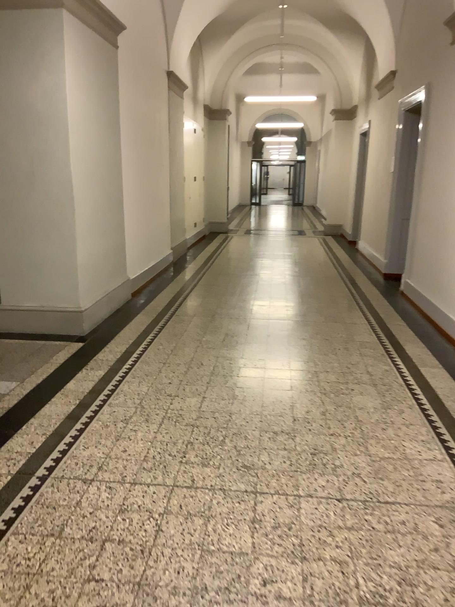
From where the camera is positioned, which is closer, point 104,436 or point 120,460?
point 120,460

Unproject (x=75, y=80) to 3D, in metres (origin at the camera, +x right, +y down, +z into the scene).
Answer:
(-1.33, -1.91, 4.48)

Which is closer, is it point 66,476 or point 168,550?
point 168,550

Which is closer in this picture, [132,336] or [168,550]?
[168,550]

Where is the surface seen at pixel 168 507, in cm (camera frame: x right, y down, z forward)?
(-26, 95, 229)

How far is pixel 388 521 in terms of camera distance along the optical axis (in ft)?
7.28

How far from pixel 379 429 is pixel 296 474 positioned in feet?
2.46

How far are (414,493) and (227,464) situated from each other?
3.02ft

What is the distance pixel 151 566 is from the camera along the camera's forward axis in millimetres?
1949

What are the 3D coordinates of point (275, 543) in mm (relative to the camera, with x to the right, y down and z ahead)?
(198, 1010, 2082)

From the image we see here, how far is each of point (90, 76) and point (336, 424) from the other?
378 cm

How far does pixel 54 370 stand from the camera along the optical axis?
12.8 feet

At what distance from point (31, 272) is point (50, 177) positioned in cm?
88

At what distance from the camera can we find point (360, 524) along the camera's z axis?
7.22 feet

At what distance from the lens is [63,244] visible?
14.9 ft

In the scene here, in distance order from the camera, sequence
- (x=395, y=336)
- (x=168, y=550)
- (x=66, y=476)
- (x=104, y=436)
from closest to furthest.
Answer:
(x=168, y=550)
(x=66, y=476)
(x=104, y=436)
(x=395, y=336)

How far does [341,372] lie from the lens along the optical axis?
392cm

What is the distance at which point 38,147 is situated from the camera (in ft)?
14.3

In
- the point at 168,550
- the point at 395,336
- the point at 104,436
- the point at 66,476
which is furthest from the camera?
the point at 395,336

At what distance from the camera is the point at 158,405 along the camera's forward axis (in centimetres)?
331

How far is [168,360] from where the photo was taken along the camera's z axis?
4094 mm

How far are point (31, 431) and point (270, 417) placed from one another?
4.67ft

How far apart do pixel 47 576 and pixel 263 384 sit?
2.05m
